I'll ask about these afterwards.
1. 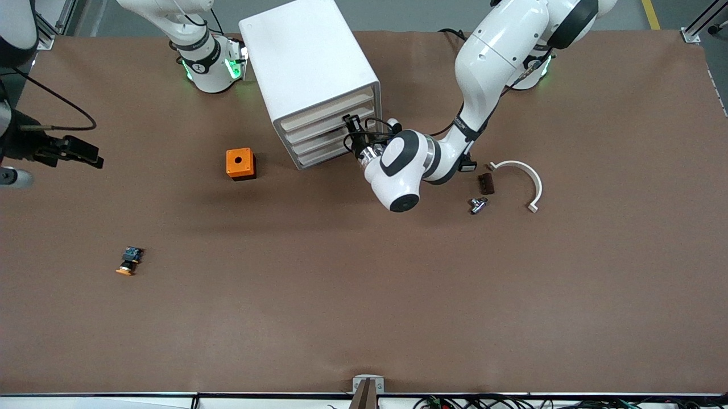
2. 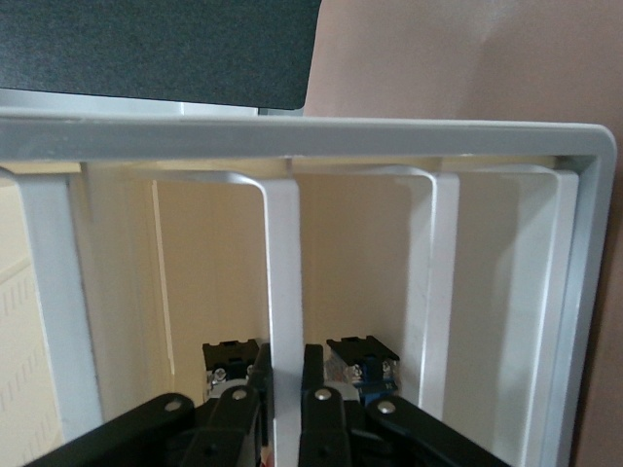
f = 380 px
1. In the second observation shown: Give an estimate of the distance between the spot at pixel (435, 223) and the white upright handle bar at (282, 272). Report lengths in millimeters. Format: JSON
{"estimate_mm": 65}
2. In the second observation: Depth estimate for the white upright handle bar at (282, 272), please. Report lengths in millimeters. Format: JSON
{"estimate_mm": 131}
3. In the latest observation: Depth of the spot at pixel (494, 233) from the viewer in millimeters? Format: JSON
{"estimate_mm": 200}
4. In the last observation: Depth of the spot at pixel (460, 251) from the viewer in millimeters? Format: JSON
{"estimate_mm": 213}
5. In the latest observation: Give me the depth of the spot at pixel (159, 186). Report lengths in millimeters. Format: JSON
{"estimate_mm": 255}
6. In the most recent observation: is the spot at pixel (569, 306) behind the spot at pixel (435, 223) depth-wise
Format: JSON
{"estimate": true}
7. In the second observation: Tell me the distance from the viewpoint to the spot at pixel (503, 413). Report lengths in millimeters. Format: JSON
{"estimate_mm": 210}
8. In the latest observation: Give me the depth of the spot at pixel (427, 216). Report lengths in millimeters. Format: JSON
{"estimate_mm": 153}
